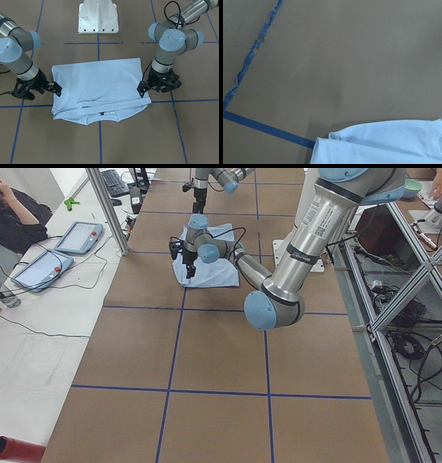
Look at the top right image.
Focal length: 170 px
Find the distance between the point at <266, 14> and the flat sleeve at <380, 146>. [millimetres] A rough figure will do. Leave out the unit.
265
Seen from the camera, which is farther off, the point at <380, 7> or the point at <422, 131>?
point at <380, 7>
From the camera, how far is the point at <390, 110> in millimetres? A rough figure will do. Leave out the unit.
259
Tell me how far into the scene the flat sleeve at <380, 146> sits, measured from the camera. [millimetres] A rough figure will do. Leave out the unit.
243
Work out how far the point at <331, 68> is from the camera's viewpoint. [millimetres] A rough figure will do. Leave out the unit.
261
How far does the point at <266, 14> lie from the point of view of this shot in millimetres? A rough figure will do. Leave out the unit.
266
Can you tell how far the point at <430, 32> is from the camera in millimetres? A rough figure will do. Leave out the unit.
305
